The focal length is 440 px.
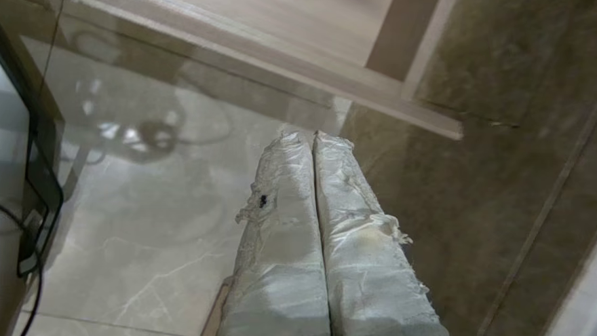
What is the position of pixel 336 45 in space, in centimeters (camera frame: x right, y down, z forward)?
(5.1, -17.0, 61.1)

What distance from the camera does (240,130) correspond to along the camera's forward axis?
871 millimetres

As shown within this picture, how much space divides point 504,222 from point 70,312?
88.4cm

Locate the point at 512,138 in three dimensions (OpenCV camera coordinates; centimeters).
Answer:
(24.9, -3.5, 52.3)

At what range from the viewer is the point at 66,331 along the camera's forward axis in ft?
3.083

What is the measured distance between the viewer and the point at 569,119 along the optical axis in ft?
1.517

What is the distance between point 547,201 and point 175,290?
2.586ft

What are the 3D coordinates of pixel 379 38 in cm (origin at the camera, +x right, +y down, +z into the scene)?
(11.1, -17.9, 61.3)

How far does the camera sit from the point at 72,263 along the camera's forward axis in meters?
0.890

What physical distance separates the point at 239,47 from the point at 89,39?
1.562 ft

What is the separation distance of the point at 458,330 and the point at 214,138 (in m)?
0.555

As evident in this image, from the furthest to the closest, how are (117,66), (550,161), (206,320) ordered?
1. (206,320)
2. (117,66)
3. (550,161)

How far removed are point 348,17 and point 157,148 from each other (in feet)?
1.483

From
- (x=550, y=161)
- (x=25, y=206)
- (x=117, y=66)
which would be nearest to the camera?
(x=550, y=161)

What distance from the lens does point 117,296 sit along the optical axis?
945 millimetres

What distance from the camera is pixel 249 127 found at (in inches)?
34.42

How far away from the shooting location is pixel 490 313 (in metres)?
0.485

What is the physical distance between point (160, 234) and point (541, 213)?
2.349 feet

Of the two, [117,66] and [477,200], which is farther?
[117,66]

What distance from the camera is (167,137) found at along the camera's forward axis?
839 mm

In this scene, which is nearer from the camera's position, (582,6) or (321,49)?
(582,6)

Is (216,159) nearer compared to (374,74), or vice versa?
(374,74)

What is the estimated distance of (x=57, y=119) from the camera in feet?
2.547
